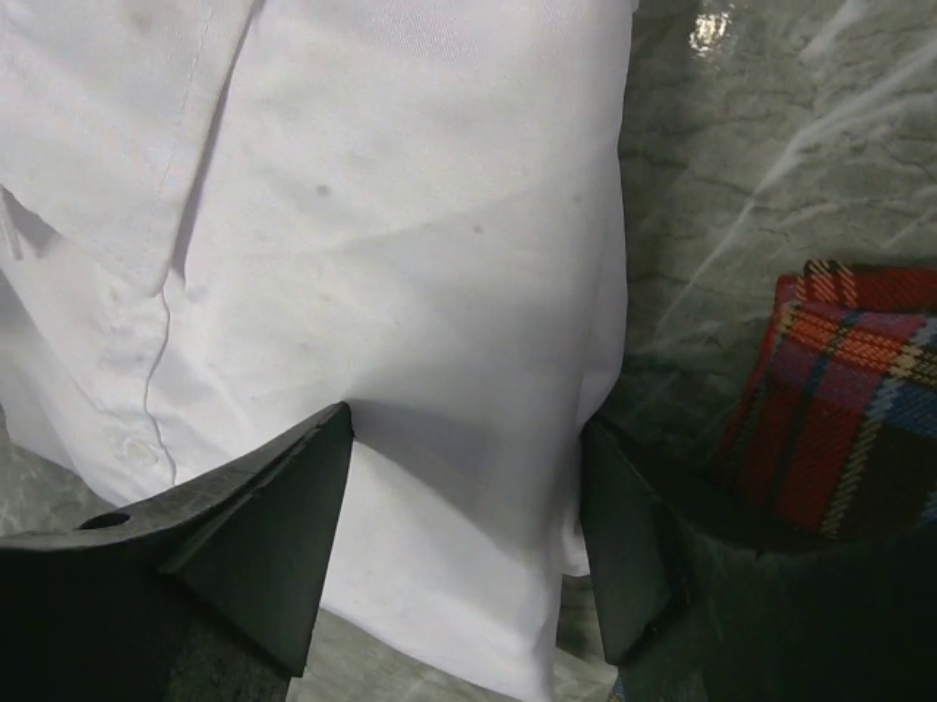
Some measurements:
What forward distance along the gripper's axis separates the fingertips from the white shirt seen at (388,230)? Answer in inches. Leave out the unit.
0.5

How far do I need to slide sideways to line up with the white shirt? Answer in inches. Leave out the unit. Use signs: + is left.
+0.5

